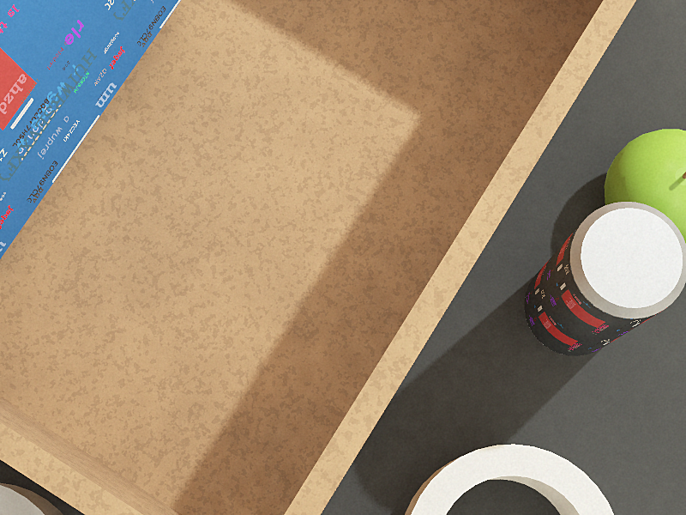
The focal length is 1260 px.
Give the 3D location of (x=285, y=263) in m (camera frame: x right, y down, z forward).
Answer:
(-0.031, 0.003, 0.686)

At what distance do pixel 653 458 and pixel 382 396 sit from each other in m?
0.229

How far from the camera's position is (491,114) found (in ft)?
2.316

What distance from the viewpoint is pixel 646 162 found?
64.7cm

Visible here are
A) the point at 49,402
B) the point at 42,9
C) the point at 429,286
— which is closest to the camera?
the point at 429,286

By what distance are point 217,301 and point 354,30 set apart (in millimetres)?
172

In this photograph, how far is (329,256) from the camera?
0.687 metres

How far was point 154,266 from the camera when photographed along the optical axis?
2.245ft

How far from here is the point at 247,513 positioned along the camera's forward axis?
65.8 centimetres

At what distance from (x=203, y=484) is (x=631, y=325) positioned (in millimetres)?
238

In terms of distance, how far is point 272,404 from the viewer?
670 millimetres

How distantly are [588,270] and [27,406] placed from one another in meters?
0.305

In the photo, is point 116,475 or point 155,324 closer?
point 116,475

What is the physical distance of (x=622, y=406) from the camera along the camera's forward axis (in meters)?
0.677

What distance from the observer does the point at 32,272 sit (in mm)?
682

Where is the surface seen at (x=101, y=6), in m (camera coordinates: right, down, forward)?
(-0.123, -0.128, 0.643)

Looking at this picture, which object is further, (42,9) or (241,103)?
(241,103)
